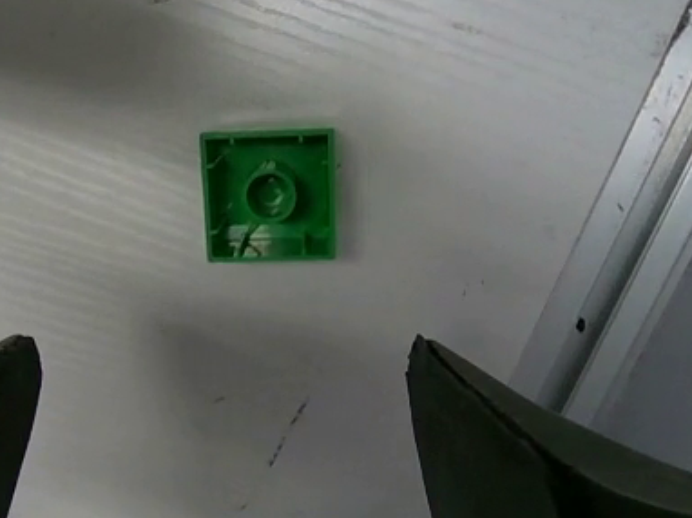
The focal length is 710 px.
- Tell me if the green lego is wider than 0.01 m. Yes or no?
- yes
